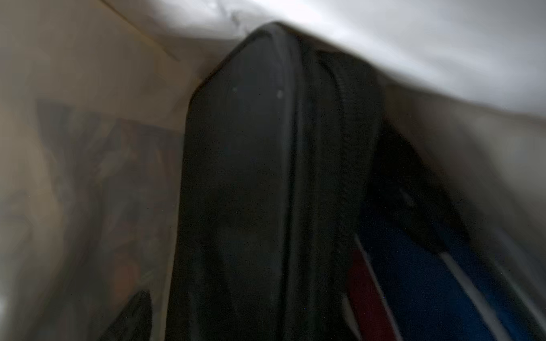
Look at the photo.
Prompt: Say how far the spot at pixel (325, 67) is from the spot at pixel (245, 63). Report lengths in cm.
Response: Approximately 2.8 centimetres

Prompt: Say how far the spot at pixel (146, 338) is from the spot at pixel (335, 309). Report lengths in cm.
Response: Approximately 5.0 centimetres

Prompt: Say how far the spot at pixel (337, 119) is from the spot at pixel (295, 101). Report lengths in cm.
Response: Approximately 1.2 centimetres

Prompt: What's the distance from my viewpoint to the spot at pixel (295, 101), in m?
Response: Approximately 0.068 metres

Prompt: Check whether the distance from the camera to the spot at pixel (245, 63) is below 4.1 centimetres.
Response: No

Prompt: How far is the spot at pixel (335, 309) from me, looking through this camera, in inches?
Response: Approximately 3.1 inches

